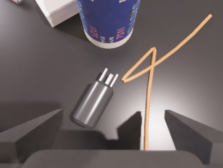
From the block at (58,4) to the plug at (94,102) it is 11.7 centimetres.
Seen from the camera, the surface at (81,32) lies at a depth of 22.3 centimetres.
Measured from the camera, the plug at (94,102) is 17.3 centimetres away.
Along the camera's viewing axis, the block at (58,4) is 20.2 centimetres out.
The surface at (85,24) is at a depth of 18.7 centimetres.
The depth of the surface at (51,3) is 20.3 centimetres.
The surface at (138,143) appears at a camera distance of 19.8 centimetres.
The surface at (58,60) is at a depth of 21.6 centimetres.
